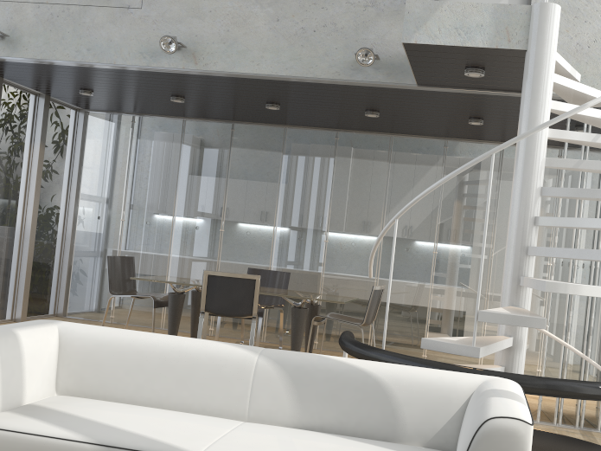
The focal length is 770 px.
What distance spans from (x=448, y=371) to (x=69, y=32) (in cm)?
515

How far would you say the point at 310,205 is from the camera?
9.44 m

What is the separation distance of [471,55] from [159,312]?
589 centimetres

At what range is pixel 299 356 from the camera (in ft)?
12.5

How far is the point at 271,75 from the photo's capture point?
675 cm

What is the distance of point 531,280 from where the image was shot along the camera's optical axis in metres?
4.49

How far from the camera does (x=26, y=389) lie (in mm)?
3730

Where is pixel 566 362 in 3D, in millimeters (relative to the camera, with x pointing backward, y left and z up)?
(-6100, -2170, -1114)

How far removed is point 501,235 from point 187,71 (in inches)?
165

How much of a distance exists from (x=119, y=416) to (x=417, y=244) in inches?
237

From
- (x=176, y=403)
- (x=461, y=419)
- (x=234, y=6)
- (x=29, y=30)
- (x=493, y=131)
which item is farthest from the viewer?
(x=493, y=131)

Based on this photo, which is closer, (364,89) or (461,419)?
(461,419)

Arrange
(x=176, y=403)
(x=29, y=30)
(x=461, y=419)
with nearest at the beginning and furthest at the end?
(x=461, y=419) → (x=176, y=403) → (x=29, y=30)

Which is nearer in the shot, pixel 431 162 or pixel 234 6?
pixel 234 6

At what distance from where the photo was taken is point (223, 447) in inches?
127

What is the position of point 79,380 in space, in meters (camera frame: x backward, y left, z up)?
(-3.95, 1.11, -0.78)

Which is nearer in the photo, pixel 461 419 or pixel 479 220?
pixel 461 419

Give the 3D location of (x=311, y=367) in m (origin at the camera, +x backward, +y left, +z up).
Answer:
(-3.74, -0.06, -0.69)

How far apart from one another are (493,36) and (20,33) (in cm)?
450

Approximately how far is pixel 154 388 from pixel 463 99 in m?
4.13

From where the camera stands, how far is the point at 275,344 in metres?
9.40

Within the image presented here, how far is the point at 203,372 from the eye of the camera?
382cm

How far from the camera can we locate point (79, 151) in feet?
33.4
